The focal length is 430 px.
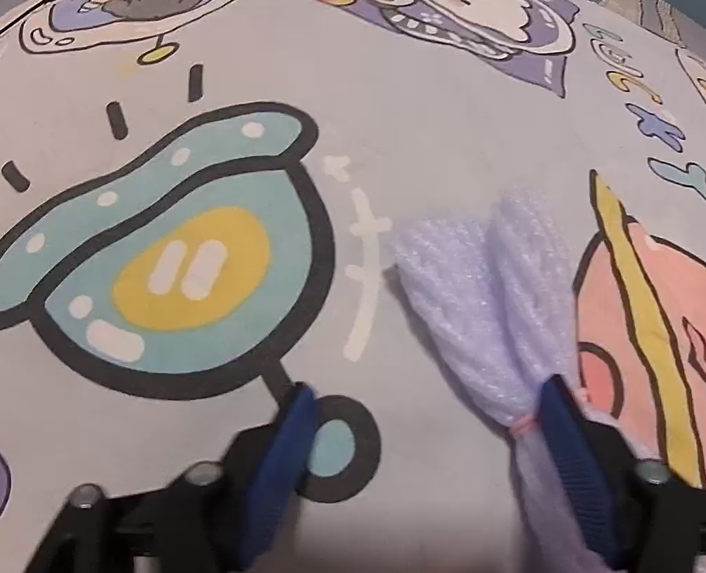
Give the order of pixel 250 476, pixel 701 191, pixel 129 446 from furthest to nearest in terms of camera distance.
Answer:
1. pixel 701 191
2. pixel 129 446
3. pixel 250 476

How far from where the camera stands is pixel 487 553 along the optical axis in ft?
0.339

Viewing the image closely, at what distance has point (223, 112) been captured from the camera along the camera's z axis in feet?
0.616

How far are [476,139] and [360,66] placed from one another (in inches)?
3.17

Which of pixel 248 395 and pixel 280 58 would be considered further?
pixel 280 58

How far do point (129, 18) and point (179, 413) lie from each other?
11.08 inches

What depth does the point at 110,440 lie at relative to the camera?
0.109 meters

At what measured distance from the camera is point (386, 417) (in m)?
0.125

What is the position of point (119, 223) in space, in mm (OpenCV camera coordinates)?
(-93, -24, 151)

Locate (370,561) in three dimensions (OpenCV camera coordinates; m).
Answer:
(0.002, 0.075, 0.101)

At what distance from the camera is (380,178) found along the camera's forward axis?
6.89 inches

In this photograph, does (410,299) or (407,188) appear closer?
(410,299)

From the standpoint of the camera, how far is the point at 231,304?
139 mm

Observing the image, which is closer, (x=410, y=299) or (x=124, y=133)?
(x=410, y=299)

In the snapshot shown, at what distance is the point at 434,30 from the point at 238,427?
0.897ft

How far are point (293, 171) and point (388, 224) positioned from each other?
0.150ft

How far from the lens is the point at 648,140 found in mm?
231

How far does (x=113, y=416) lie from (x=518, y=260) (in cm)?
13.2

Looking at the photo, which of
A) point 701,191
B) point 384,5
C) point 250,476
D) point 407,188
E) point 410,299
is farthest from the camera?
point 384,5

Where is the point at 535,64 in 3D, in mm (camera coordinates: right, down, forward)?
(123, -158, 256)

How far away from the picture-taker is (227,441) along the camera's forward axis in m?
0.116

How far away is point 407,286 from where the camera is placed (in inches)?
5.49

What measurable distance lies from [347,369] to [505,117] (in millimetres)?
163
